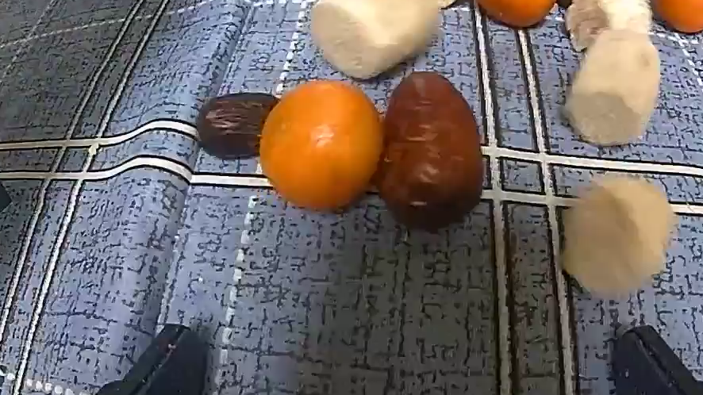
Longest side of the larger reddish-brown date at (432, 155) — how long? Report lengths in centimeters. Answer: 4.2 cm end to end.
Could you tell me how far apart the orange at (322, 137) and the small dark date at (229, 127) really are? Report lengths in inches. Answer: Somewhere around 1.5 in.
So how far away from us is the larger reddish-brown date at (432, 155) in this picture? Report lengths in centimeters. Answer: About 11.6 cm.
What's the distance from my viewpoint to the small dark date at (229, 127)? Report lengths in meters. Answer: Maybe 0.134 m.
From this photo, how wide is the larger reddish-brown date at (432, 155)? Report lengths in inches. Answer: Roughly 1.0 in.
